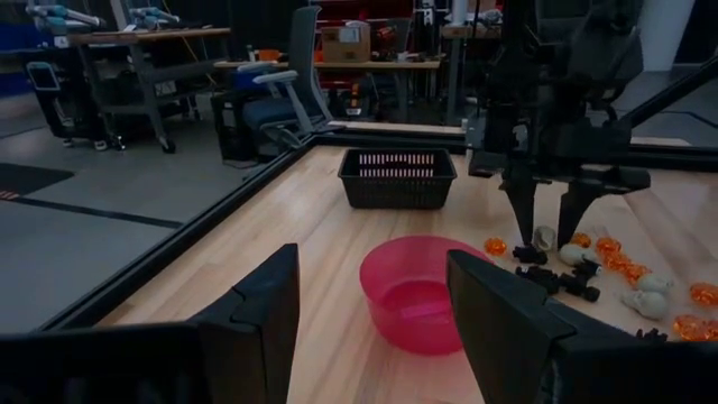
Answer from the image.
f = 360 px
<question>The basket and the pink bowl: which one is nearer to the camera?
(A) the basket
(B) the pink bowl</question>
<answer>B</answer>
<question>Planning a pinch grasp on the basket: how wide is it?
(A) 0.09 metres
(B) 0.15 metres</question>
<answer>B</answer>
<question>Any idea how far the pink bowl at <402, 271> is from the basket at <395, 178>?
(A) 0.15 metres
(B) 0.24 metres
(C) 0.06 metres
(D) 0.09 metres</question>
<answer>A</answer>
